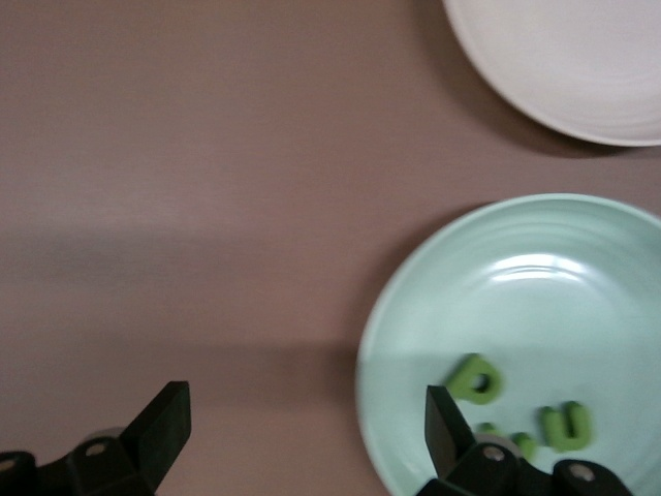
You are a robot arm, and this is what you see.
Operator: up or down in the picture so the gripper points at the beige plate at (578, 62)
Robot: up
Operator: How far off are the gripper fingertips from the round-topped letter at (474, 380), in mm? Roughly is fine. Write numbers in words.
Robot: one hundred five millimetres
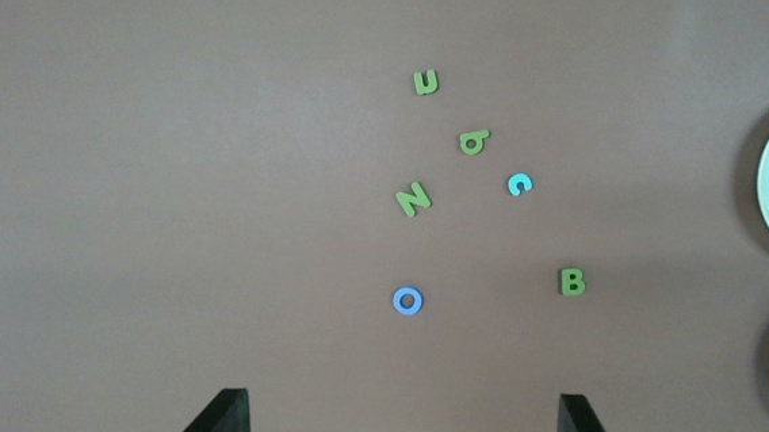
Operator: up or down in the picture so the gripper points at the green letters at (414, 199)
Robot: up
